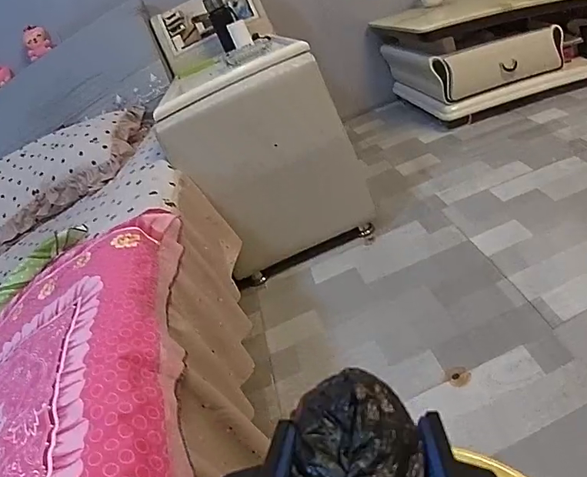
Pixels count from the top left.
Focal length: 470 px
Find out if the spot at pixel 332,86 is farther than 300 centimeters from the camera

no

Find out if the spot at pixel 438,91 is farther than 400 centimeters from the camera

no

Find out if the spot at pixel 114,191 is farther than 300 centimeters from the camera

no

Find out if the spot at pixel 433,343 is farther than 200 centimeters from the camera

no

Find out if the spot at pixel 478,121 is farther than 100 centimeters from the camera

yes

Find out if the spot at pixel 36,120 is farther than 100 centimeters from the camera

yes

